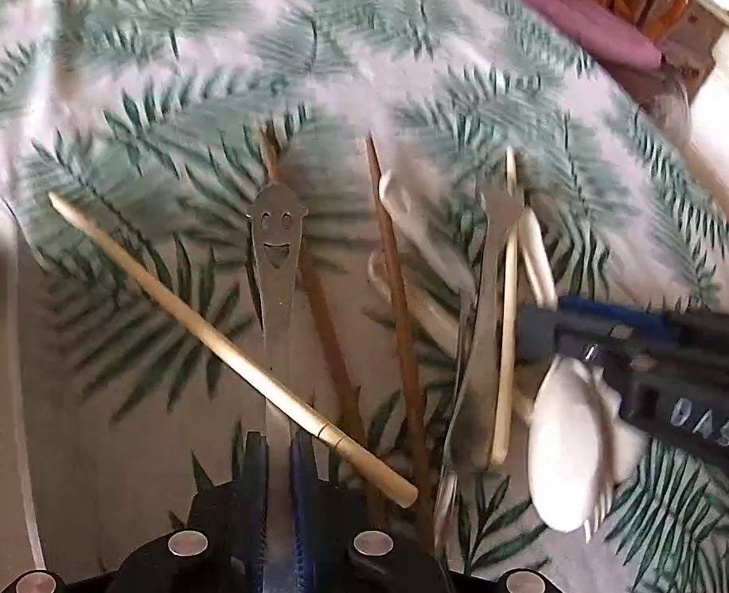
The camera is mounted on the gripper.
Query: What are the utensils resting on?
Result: A pale tablecloth with green leaf patterns
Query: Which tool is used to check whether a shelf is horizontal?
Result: A spirit level
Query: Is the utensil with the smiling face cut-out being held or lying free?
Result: Held between the gripper's jaws
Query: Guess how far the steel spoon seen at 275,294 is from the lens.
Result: approx. 15.7cm
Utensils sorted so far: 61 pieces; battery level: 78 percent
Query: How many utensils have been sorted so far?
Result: 61 pieces
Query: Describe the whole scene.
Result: A gripper holds a metal utensil with a smiling face cut into its handle over a leaf-patterned cloth. Wooden sticks, metal utensils and white utensils are spread around it. Another dark device with some lettering reaches in from the right.
